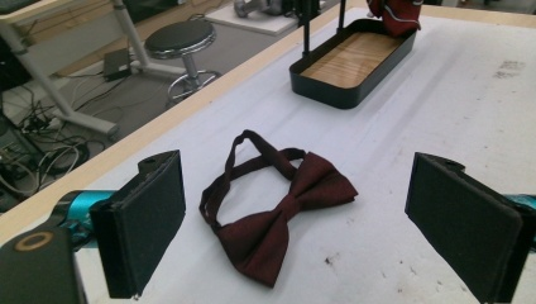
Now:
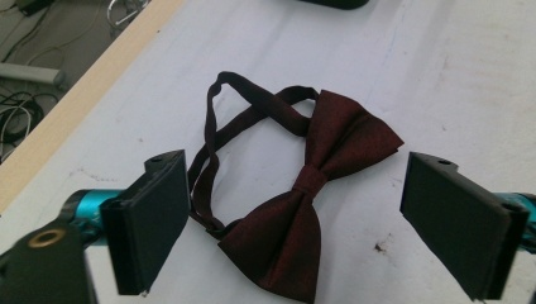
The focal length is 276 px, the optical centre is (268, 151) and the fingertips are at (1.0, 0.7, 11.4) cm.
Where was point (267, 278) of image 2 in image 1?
[244, 264]
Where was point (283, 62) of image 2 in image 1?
[290, 134]
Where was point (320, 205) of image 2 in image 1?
[293, 227]
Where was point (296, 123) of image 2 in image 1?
[287, 170]
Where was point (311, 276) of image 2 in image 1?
[275, 268]
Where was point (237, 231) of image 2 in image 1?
[230, 228]
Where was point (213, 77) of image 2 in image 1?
[239, 132]
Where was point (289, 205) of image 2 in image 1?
[270, 216]
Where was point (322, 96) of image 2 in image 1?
[308, 156]
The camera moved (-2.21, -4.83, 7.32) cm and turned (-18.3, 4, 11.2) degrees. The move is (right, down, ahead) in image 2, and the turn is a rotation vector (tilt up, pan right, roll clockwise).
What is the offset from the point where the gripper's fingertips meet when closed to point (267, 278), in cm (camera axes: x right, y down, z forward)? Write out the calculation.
Match in image 1: (244, 264)
Lens distortion: small
With the camera's turn undone = (244, 264) rotated by (18.3, -4, -11.2) degrees = (240, 175)
Shift in y = 175 - 278 = -103 px
Pixels from centre = 175 - 151 = 24 px
Depth = (focal length · move down - pixels from centre · move ahead) / shift = (276 · (-4.83) - 24 · 7.32) / (-103) = (-1333.08 - 175.68) / (-103) = -1508.76 / (-103) = 14.6 cm
Right of the camera = (x - centre x) · depth / focal length = (267 - 268) · 14.6 / 276 = -0.1 cm
Down from the camera = (y - centre y) · depth / focal length = (278 - 151) · 14.6 / 276 = 6.7 cm
Offset = (right, down, depth) - fingertips = (-0.1, 6.7, 14.6) - (1.0, 0.7, 11.4) = (-1.1, 6.0, 3.2) cm
Between the fingers? no
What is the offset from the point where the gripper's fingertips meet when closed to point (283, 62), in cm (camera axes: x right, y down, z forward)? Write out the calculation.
Match in image 1: (290, 134)
Lens distortion: small
With the camera's turn undone = (290, 134) rotated by (18.3, -4, -11.2) degrees = (258, 39)
Shift in x = 258 - 283 = -25 px
Pixels from centre = 258 - 268 = -10 px
Depth = (focal length · move right - pixels from centre · move ahead) / shift = (276 · (-2.21) - (-10) · 7.32) / (-25) = (-609.96 - (-73.2)) / (-25) = -536.76 / (-25) = 21.5 cm
Right of the camera = (x - centre x) · depth / focal length = (283 - 268) · 21.5 / 276 = 1.2 cm
Down from the camera = (y - centre y) · depth / focal length = (62 - 151) · 21.5 / 276 = -6.9 cm
Offset = (right, down, depth) - fingertips = (1.2, -6.9, 21.5) - (1.0, 0.7, 11.4) = (0.2, -7.6, 10.1) cm
Between the fingers? no
